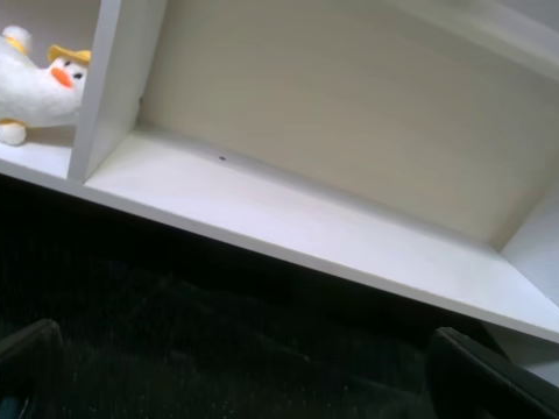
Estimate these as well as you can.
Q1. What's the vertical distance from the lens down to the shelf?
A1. 16 centimeters

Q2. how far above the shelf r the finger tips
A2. 9 centimeters

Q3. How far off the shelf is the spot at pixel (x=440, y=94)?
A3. 16 centimeters

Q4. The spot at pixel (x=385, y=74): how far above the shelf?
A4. 15 centimeters

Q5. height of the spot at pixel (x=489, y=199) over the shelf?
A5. 6 centimeters

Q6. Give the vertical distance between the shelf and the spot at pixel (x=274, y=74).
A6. 11 centimeters

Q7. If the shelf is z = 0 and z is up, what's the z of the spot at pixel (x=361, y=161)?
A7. 5 centimeters

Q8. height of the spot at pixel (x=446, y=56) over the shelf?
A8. 20 centimeters

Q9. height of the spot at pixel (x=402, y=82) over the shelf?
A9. 15 centimeters

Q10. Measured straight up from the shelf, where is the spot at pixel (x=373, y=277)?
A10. 0 centimeters

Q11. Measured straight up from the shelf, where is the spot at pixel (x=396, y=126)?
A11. 10 centimeters

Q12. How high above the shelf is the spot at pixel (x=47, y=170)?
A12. 0 centimeters

